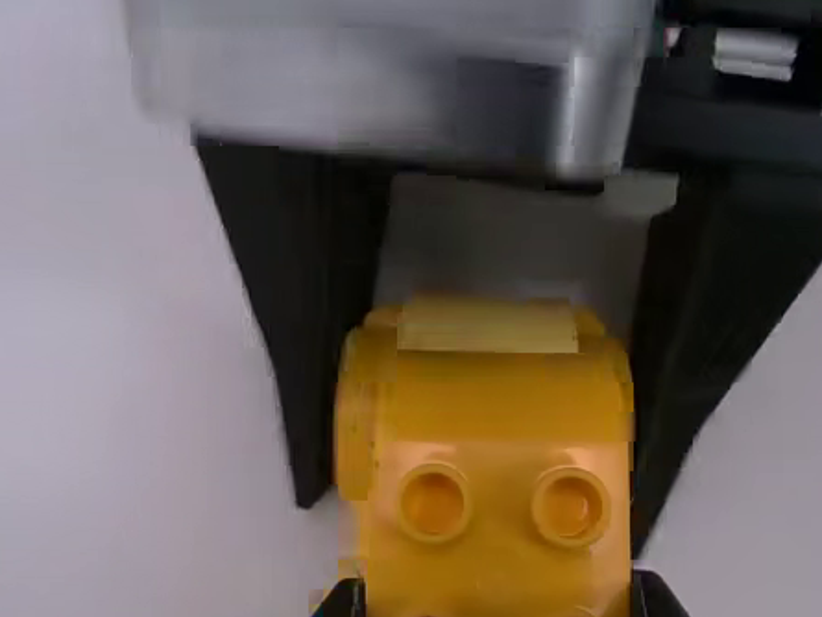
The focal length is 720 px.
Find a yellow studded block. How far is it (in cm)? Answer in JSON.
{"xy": [486, 422], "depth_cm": 8.8}
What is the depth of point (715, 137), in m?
0.103
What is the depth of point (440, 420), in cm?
8.9
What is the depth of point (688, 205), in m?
0.127
